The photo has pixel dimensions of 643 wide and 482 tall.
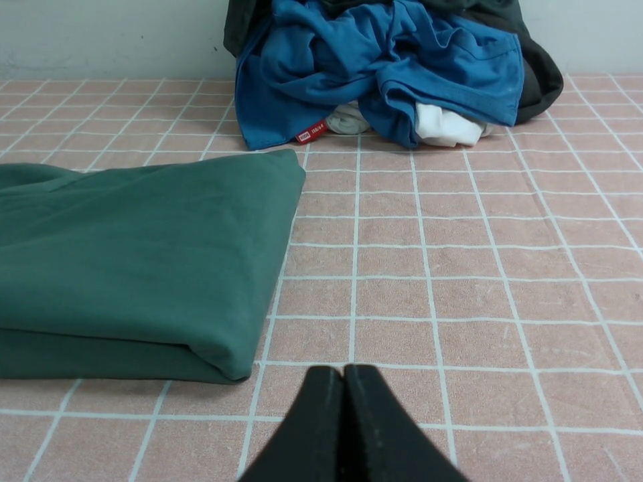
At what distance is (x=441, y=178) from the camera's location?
525 millimetres

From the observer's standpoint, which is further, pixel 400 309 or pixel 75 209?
pixel 75 209

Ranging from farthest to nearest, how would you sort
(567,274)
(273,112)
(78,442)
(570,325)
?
(273,112) > (567,274) > (570,325) > (78,442)

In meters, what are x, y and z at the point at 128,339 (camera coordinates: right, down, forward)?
(-0.100, 0.051, 0.315)

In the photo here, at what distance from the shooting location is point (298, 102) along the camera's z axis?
0.57m

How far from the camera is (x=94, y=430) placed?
0.989ft

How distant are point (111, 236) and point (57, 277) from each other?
0.189 feet

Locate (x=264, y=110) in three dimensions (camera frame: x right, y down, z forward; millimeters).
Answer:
(-55, -124, 583)

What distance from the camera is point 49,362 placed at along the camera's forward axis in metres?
0.32

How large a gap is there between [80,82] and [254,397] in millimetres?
578

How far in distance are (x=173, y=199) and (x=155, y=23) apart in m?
0.42

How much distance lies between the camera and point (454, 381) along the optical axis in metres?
0.33

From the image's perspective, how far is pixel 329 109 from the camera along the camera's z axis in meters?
0.58

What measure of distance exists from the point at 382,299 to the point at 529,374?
0.10 meters

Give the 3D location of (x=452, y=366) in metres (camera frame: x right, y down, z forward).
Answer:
(0.072, 0.070, 0.335)

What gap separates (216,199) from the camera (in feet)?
1.32

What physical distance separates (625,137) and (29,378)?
1.788ft

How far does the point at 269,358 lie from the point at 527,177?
0.30 meters

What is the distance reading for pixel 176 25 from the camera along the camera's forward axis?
74.2cm

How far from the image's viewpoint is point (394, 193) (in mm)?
503

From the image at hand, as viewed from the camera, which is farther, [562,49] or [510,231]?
[562,49]

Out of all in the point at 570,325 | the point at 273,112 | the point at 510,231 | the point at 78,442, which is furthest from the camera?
the point at 273,112

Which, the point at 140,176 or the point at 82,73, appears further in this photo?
the point at 82,73
